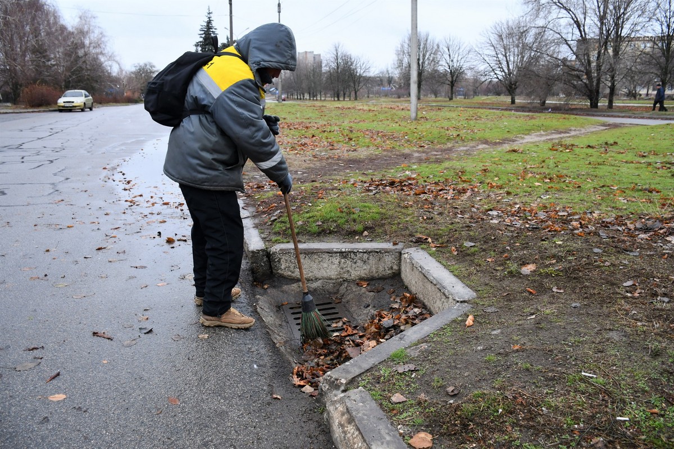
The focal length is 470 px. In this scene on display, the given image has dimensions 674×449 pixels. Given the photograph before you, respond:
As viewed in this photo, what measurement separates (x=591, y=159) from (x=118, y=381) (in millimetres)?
9722

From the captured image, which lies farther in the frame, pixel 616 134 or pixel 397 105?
pixel 397 105

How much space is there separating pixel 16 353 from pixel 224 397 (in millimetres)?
1531

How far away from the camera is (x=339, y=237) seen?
5.32 m

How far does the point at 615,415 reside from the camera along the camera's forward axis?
2225mm

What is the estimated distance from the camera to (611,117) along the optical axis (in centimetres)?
2603

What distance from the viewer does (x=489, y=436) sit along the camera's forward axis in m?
2.20

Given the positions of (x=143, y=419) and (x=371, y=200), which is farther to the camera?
(x=371, y=200)

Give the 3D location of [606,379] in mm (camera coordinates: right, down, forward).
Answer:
(1404, 809, 2469)

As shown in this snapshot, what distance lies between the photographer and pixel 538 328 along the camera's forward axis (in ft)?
10.2

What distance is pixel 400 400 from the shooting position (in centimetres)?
253

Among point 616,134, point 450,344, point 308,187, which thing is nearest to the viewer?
point 450,344

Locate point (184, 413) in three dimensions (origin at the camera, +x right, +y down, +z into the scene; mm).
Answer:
(-865, 1075, 2688)

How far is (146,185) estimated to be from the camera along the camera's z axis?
912 centimetres

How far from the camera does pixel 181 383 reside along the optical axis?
117 inches

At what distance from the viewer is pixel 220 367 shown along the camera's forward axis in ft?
10.4

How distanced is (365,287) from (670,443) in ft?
10.00

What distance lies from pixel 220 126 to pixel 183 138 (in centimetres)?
31

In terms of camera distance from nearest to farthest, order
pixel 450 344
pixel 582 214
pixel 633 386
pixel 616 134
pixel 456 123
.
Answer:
pixel 633 386, pixel 450 344, pixel 582 214, pixel 616 134, pixel 456 123

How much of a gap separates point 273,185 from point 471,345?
19.5 feet

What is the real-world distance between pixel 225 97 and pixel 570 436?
2750mm

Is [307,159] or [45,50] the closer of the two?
[307,159]

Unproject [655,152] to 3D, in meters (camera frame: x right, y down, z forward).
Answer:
(7.12, -1.61, 10.59)
